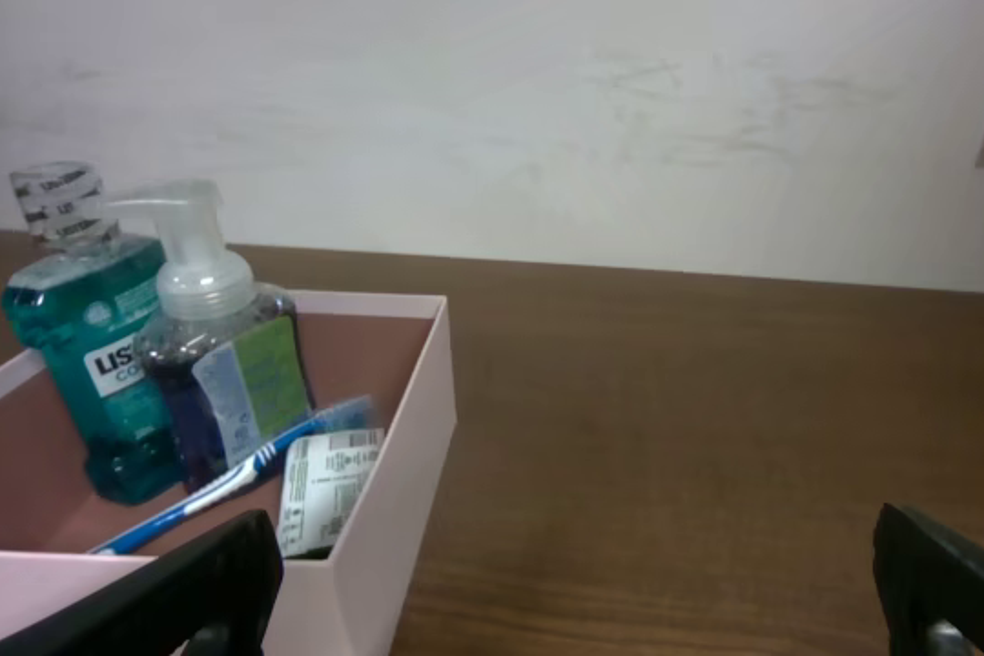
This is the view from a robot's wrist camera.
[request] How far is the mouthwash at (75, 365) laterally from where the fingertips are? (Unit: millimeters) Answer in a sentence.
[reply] To line the gripper up with the mouthwash at (75, 365), it needs to move 229 mm left.
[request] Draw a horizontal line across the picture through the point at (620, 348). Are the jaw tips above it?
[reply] No.
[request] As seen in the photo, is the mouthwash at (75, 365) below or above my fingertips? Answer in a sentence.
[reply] In the photo, the mouthwash at (75, 365) is above the fingertips.
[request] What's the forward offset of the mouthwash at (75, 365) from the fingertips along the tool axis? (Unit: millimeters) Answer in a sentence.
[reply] The forward offset of the mouthwash at (75, 365) from the gripper's fingertips along the approach axis is 169 mm.
